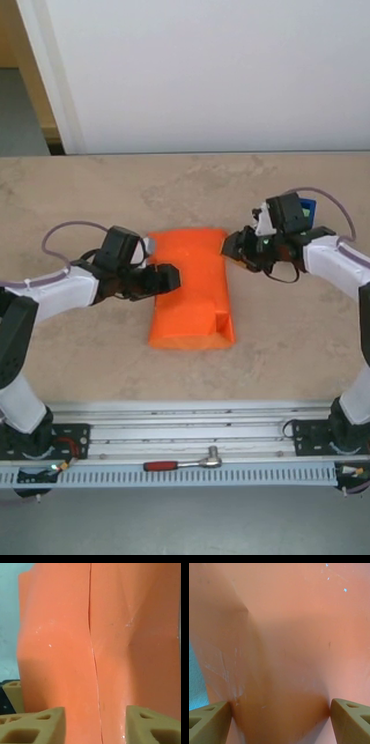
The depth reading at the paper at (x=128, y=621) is 13 cm.
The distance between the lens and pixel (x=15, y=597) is 37 cm.
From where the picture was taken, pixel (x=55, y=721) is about 8 cm away.
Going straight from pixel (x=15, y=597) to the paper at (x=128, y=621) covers 30 cm.
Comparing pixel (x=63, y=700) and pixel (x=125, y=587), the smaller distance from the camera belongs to pixel (x=125, y=587).
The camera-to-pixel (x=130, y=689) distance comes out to 14 cm.
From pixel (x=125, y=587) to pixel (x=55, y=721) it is 9 cm.
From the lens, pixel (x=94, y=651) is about 15 cm away.
